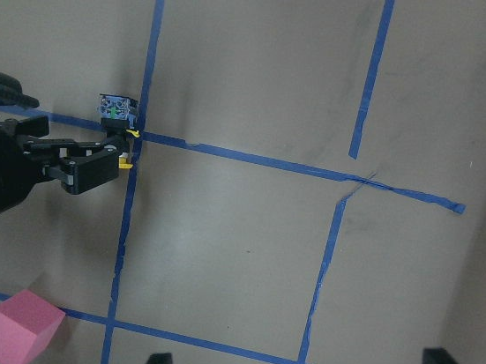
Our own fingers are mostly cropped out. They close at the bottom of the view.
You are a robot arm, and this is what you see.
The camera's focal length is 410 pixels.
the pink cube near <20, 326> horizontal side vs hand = left
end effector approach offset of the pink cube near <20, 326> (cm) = 29
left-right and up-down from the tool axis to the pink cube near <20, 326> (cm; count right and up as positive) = (-29, -10)
